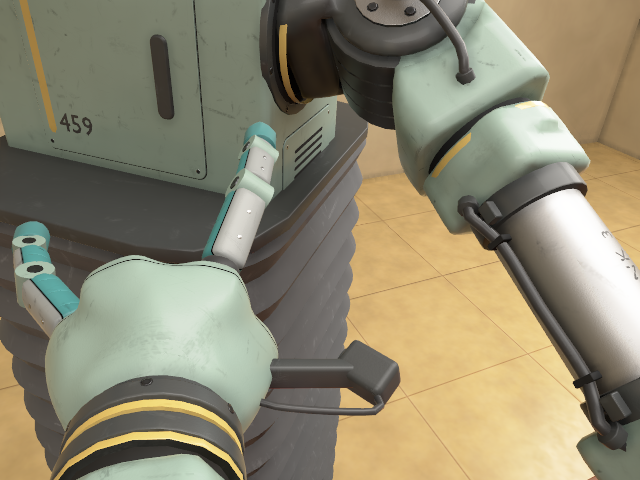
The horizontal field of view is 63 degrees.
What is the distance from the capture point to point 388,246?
2614mm

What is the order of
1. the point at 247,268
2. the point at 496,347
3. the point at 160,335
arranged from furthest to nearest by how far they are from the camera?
the point at 496,347 > the point at 247,268 > the point at 160,335

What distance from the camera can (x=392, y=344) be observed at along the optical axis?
200.9 cm

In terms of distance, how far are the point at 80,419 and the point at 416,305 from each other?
2128 mm

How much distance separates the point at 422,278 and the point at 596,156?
224.2 cm

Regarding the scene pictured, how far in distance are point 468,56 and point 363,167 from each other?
295.5cm

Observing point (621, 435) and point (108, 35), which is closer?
point (621, 435)

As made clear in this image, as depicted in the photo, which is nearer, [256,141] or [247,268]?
[256,141]

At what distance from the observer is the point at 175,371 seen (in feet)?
0.581

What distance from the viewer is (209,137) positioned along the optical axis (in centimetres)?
40.5

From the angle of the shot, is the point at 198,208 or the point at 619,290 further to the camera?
the point at 198,208

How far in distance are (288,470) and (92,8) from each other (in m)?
0.517

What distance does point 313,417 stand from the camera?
2.235 feet

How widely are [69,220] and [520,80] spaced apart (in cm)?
32.0

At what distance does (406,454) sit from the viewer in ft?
5.236

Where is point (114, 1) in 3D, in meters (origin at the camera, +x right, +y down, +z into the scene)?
(-0.148, -0.172, 0.375)

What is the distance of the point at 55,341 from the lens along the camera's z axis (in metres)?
0.201

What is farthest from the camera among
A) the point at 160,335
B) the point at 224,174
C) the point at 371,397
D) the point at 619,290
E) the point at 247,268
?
the point at 224,174

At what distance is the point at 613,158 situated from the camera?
149.03 inches

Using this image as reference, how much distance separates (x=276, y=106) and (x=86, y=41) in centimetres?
15.7

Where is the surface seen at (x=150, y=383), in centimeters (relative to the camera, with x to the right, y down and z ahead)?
(-5.4, 4.6, 16.6)

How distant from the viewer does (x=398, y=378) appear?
0.232 meters

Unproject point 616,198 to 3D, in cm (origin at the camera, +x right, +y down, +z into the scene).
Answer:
(183.5, -25.7, 321.4)
